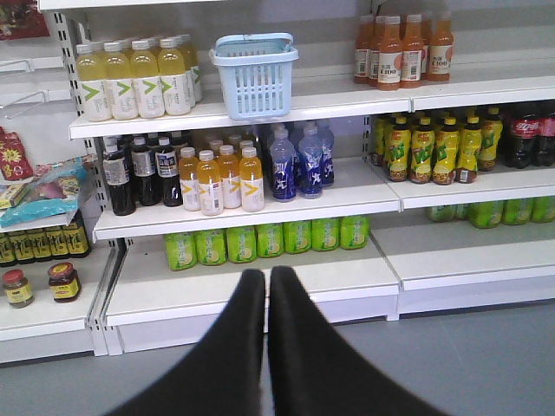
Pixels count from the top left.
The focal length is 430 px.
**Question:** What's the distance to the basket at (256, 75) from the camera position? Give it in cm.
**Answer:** 98.4 cm.

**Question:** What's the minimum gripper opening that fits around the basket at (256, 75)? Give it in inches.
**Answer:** 6.6 in.

